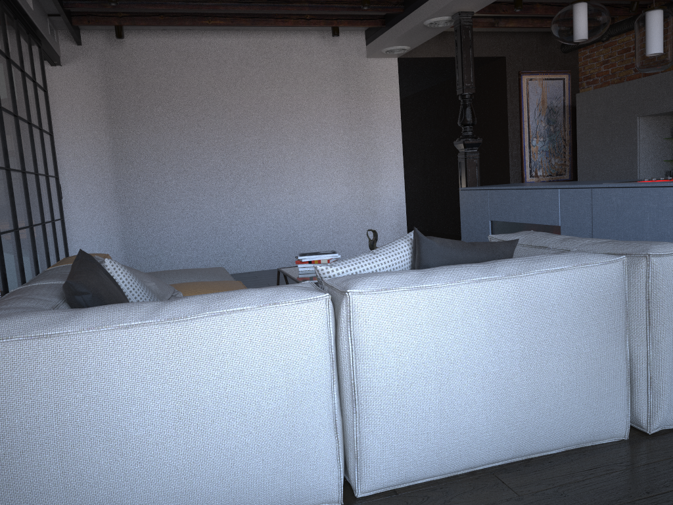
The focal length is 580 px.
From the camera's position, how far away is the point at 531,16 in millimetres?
6821

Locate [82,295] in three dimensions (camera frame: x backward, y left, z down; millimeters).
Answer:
(-2008, 875, 135)

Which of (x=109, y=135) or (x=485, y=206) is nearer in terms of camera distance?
(x=485, y=206)

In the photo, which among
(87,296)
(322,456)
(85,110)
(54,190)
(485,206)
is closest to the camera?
(322,456)

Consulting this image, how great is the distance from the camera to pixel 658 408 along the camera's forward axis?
2.05 metres

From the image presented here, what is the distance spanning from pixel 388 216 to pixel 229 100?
235 centimetres

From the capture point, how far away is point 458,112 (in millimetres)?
8832

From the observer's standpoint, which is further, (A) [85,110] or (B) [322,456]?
(A) [85,110]

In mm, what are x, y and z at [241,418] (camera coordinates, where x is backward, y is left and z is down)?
(-1604, 261, 446)

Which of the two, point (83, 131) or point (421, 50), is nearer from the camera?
point (83, 131)

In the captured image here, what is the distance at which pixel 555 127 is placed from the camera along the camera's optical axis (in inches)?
306

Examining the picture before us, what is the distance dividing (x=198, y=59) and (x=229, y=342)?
5.55 m

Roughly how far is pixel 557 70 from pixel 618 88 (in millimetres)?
1548

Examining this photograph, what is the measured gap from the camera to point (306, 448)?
1689mm

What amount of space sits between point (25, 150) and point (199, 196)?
2565mm

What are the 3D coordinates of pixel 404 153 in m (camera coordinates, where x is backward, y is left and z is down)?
(-10.92, -1.27, -1.92)

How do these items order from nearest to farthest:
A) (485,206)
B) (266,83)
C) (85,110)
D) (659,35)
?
(659,35) → (485,206) → (85,110) → (266,83)

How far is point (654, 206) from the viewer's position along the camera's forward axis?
313 cm

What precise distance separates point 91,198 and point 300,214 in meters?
2.31

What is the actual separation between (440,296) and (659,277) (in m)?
0.81

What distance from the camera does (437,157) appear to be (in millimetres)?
9651

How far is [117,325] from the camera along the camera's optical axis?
155cm

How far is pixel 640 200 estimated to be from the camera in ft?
10.5
